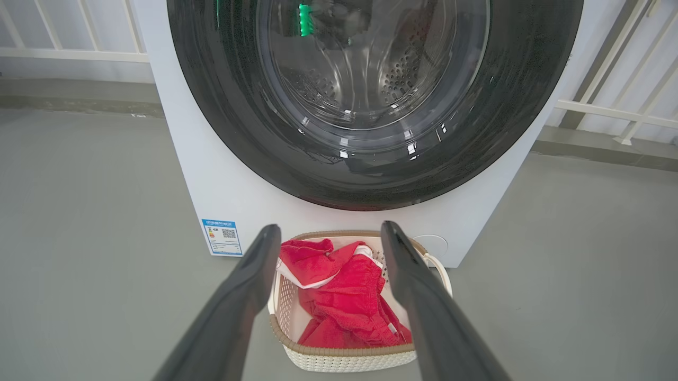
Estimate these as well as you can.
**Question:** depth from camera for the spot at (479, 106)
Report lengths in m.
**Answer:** Approximately 0.350m

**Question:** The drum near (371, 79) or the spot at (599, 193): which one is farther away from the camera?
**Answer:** The spot at (599, 193)

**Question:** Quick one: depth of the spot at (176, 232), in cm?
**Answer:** Approximately 62.7cm

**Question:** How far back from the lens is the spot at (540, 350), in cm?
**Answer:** Approximately 47.4cm

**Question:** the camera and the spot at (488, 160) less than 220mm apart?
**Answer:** No

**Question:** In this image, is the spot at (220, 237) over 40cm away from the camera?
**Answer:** Yes

